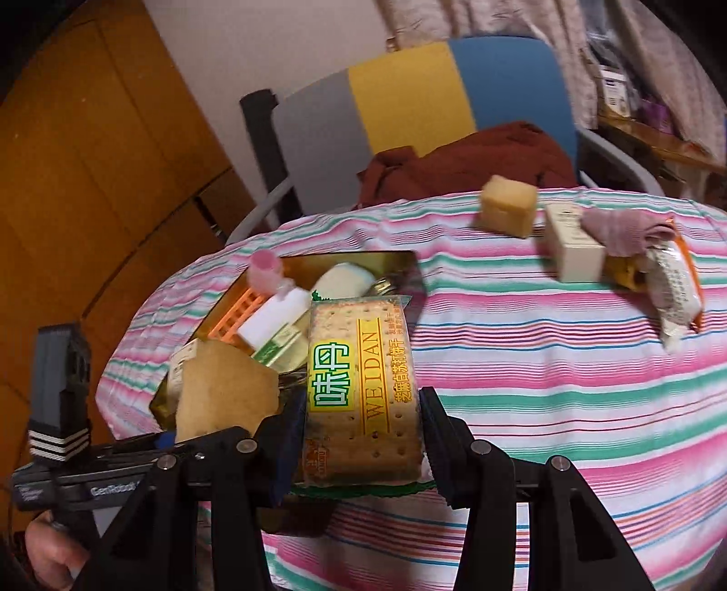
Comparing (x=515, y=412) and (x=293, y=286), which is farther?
(x=293, y=286)

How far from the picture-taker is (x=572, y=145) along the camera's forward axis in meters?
0.593

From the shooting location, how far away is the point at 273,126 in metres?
0.922

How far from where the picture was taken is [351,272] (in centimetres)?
30.8

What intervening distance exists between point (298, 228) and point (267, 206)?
475 millimetres

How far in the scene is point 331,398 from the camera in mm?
115

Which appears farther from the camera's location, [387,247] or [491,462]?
[387,247]

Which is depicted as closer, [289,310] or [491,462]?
[491,462]

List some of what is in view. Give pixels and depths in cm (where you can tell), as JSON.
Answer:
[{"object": "chair", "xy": [409, 105], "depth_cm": 71.4}, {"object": "cream box", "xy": [573, 246], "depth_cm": 21.1}, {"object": "WEIDAN cracker packet", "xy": [359, 387], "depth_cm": 11.7}, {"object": "pink cloth", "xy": [623, 230]}, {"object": "striped tablecloth", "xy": [545, 364], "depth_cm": 19.8}, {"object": "dark red garment", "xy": [468, 164], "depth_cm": 57.8}]

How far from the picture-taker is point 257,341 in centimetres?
31.2

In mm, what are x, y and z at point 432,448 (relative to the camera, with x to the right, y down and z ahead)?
(25, 45, 89)

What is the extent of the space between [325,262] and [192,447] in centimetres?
26.1

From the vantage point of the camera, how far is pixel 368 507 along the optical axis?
6.81 inches

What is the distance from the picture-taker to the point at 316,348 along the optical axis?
5.18 inches

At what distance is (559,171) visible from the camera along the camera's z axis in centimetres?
56.4

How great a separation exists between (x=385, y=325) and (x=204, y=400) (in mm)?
131

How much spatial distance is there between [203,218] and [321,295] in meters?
1.212

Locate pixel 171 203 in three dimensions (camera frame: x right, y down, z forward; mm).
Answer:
(-849, -518, 967)
